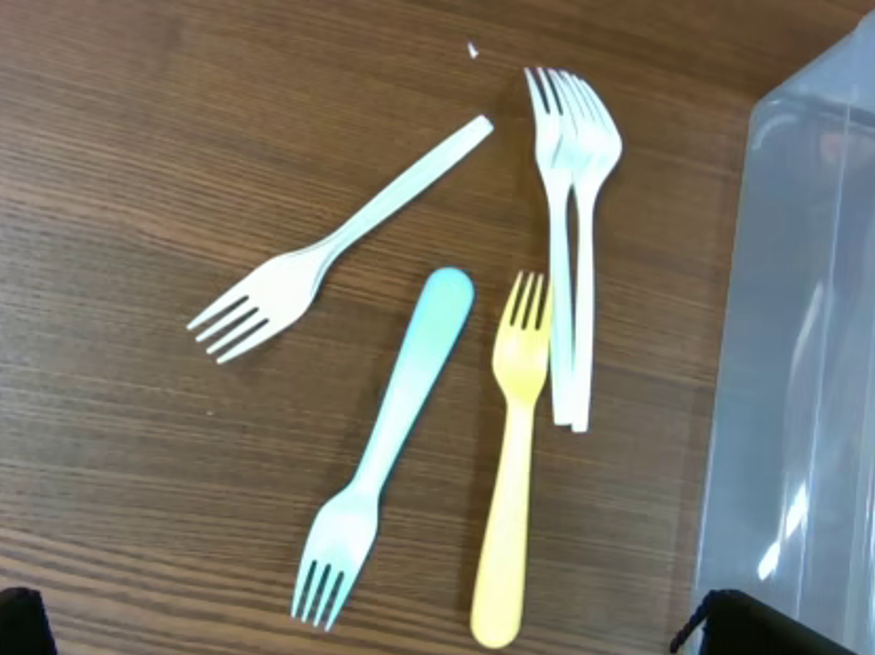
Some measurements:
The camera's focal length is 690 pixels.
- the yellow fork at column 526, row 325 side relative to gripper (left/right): Right.
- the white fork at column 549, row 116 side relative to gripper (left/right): Right.
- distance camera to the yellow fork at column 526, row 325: 30.5 cm.
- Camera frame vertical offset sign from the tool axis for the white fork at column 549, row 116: Up.
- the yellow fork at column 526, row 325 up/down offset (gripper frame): Down 4.0 cm.
